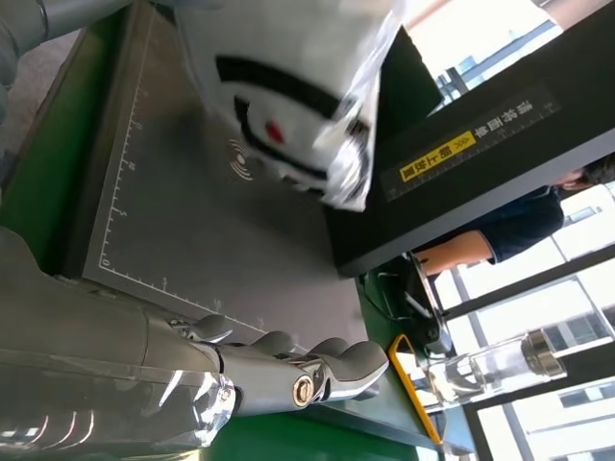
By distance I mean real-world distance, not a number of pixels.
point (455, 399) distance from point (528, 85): 19 inches
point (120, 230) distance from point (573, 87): 18 inches
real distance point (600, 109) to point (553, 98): 2 inches
